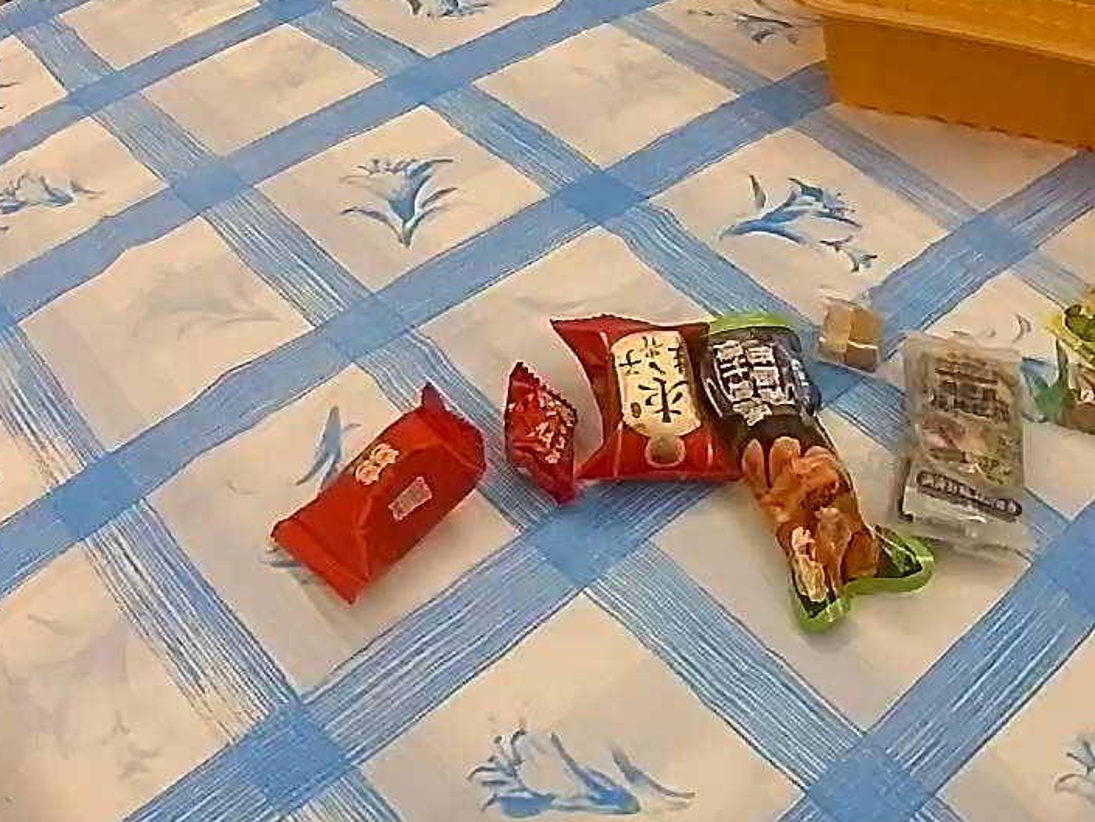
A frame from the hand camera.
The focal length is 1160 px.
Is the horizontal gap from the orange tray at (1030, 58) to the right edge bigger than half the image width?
No

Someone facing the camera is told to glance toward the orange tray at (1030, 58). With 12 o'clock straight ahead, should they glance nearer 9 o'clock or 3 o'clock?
9 o'clock

